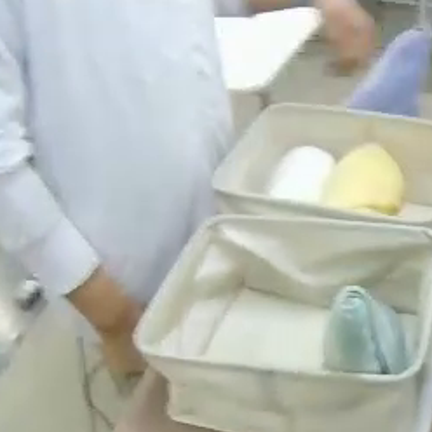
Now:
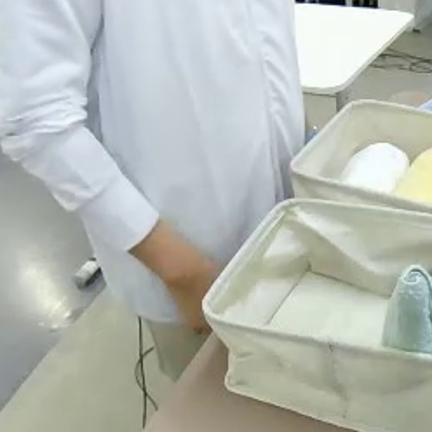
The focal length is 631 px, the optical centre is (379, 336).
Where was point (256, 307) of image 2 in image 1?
[193, 332]
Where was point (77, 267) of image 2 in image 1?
[17, 286]
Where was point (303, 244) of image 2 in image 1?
[234, 261]
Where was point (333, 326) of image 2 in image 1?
[272, 343]
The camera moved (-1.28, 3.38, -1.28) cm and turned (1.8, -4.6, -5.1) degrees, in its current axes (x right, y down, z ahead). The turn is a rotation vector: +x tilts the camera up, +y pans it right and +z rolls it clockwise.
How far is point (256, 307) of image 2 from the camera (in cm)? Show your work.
Same point in image 1: (193, 332)
Lens distortion: too large to triangulate
Depth by eye ≈ 73.6 cm
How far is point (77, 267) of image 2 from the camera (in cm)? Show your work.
Same point in image 1: (17, 286)
Lens distortion: too large to triangulate
Depth by eye ≈ 220.1 cm
